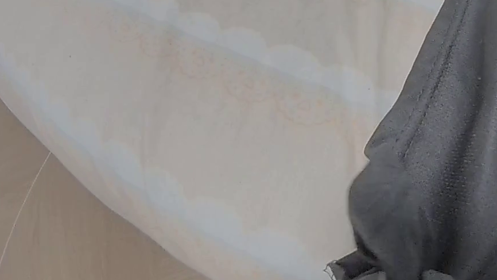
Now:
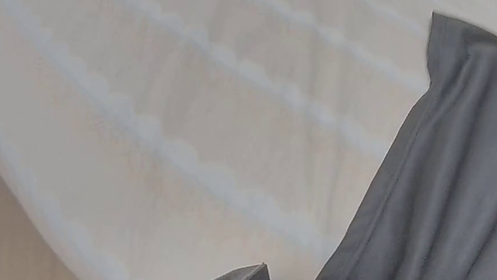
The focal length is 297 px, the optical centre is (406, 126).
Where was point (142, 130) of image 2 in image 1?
[156, 11]
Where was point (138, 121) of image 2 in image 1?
[152, 4]
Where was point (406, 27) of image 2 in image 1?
out of view
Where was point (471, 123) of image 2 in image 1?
out of view
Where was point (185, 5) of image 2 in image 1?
out of view
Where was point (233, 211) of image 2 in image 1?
[262, 72]
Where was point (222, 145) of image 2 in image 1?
[247, 9]
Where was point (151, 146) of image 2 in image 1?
[166, 24]
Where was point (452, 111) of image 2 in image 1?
out of view
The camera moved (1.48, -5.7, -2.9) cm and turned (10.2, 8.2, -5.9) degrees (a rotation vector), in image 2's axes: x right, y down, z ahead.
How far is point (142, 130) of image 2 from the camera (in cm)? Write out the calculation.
Same point in image 1: (156, 11)
Lens distortion: too large to triangulate
Depth by eye: about 14.3 cm
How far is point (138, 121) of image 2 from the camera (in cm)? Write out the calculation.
Same point in image 1: (152, 4)
Lens distortion: too large to triangulate
Depth by eye: about 14.4 cm
